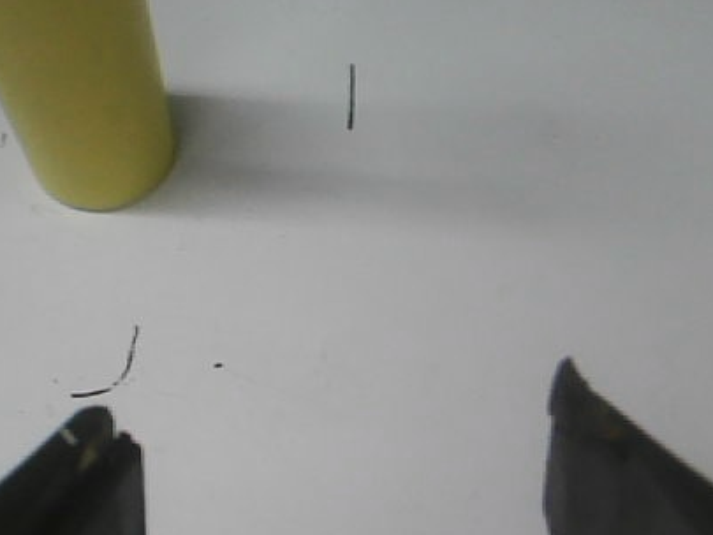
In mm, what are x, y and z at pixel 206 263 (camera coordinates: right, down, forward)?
(-62, -2, 359)

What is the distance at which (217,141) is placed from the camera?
0.385m

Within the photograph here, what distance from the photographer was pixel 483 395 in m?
0.344

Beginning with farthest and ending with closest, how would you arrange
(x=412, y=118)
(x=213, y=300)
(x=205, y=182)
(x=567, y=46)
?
(x=567, y=46), (x=412, y=118), (x=205, y=182), (x=213, y=300)

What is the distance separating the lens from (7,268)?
13.79 inches

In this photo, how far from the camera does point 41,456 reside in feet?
0.314

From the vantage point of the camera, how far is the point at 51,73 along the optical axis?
281 millimetres

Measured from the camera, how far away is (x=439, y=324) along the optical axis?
0.356 metres

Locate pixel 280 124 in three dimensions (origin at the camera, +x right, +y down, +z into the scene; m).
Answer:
(-0.035, -0.066, 0.393)

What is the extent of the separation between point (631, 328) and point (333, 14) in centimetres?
20.3

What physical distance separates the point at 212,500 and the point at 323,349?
0.071m

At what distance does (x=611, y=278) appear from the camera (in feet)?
1.217

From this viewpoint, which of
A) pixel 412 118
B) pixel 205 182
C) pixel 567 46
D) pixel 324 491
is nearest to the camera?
pixel 324 491

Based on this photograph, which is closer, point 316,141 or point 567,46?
point 316,141

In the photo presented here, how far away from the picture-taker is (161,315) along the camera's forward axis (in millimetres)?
348

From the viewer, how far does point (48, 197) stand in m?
0.366

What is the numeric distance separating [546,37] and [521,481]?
218 millimetres

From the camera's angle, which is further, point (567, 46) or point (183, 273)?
point (567, 46)

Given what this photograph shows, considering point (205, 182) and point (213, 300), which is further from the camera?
point (205, 182)

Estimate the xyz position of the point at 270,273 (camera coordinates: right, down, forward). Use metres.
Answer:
(-0.036, 0.003, 0.360)

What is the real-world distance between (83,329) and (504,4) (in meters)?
0.258

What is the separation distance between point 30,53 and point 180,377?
134 mm

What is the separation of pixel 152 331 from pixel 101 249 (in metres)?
0.044
